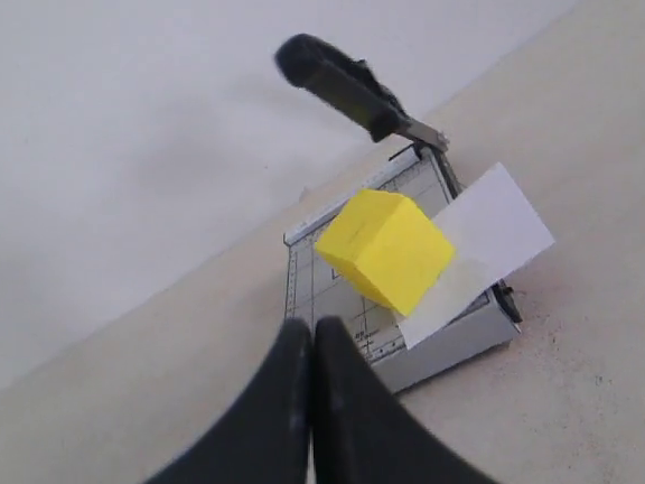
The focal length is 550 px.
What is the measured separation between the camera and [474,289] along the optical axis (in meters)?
0.360

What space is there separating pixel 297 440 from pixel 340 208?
0.477m

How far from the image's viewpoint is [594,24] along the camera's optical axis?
558mm

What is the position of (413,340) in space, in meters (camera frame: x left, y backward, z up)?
(-0.060, -0.371, -0.065)

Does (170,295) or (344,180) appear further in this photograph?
(170,295)

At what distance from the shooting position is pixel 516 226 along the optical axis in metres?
0.370

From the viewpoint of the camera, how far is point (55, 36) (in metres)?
0.591

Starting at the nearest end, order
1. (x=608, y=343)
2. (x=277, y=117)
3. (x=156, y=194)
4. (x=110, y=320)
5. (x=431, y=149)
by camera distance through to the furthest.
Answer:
(x=608, y=343)
(x=431, y=149)
(x=277, y=117)
(x=156, y=194)
(x=110, y=320)

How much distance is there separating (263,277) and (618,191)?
1.265 ft

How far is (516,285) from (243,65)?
1.274 ft

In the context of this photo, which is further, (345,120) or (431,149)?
(345,120)

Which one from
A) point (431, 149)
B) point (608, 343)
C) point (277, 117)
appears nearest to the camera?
point (608, 343)

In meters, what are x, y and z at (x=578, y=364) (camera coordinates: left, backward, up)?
(-0.150, -0.333, -0.071)

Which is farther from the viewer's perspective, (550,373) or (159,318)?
(159,318)

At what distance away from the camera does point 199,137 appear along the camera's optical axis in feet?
2.197

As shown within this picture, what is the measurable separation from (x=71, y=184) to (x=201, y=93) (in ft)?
0.725

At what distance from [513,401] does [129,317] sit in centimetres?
63.8

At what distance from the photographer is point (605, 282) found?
1.172 feet

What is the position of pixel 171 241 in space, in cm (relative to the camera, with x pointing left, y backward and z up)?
(21.0, -76.9, 0.1)

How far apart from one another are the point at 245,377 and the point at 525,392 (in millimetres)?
275

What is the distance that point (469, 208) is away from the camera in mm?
420

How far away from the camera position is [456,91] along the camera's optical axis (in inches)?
25.11

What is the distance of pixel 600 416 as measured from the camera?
30.6 cm
